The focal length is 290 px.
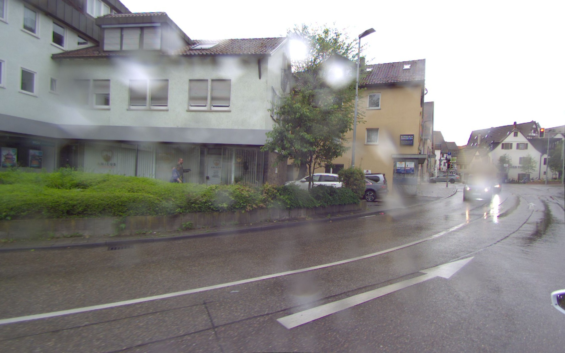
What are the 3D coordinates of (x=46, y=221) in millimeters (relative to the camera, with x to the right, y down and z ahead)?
(-5525, 957, 6733)

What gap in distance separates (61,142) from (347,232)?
51.2 feet

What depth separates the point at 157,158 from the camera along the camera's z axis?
1477 centimetres

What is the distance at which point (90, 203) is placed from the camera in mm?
7046

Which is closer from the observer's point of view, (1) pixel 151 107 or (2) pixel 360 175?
(2) pixel 360 175

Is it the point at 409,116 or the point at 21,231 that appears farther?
the point at 409,116

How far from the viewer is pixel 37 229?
6.60 meters

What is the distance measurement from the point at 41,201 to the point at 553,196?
31707mm

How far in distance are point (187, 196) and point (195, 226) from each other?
2.78ft

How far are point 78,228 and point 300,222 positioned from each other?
6236 mm

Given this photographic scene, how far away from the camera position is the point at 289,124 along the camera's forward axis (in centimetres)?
1112

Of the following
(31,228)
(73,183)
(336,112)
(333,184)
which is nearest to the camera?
(31,228)

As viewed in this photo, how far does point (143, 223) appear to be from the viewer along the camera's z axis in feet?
24.8

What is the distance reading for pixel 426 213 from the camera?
12349mm

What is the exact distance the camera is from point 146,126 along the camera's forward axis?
1369cm

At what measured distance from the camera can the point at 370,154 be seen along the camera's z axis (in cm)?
2416

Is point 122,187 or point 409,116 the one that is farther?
point 409,116

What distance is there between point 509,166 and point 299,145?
7017 cm

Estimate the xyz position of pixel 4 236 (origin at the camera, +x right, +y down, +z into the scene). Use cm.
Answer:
(-613, 122, 634)

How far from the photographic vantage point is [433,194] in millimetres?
21700

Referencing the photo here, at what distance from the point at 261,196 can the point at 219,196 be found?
4.80 feet

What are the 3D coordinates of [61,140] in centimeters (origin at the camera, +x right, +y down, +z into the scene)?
(-1202, -198, 1561)

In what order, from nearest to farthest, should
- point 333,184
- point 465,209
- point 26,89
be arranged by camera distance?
point 333,184
point 26,89
point 465,209
